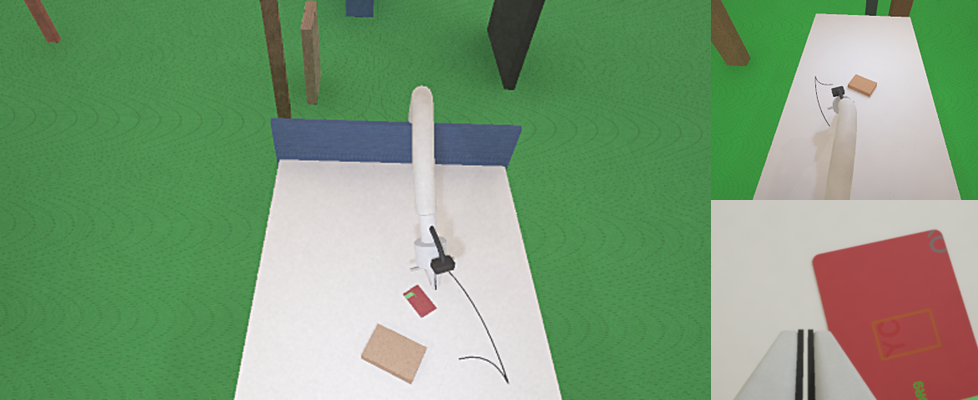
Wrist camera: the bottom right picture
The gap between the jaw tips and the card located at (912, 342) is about 58 millimeters.
